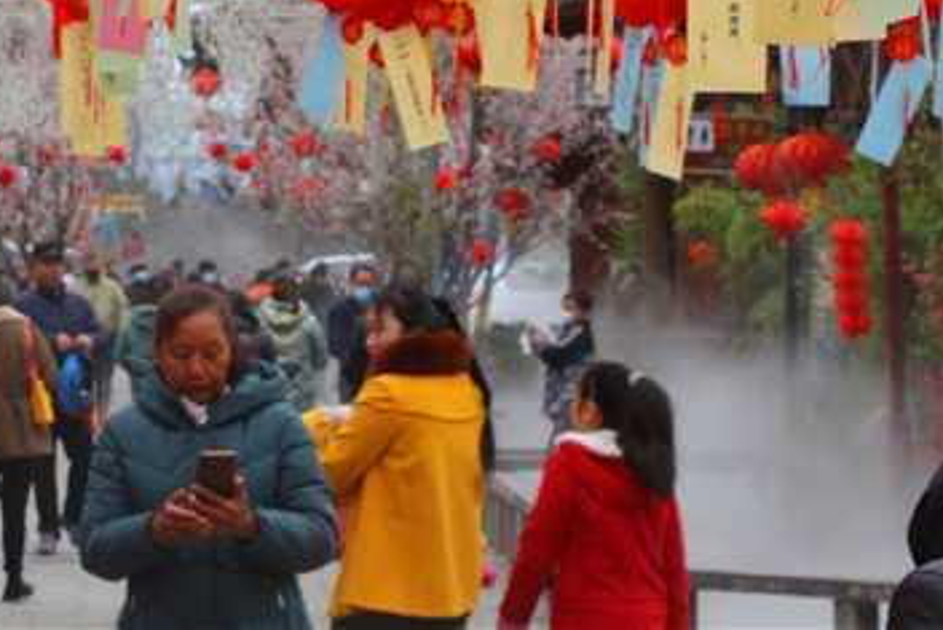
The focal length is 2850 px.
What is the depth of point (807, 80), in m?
12.188
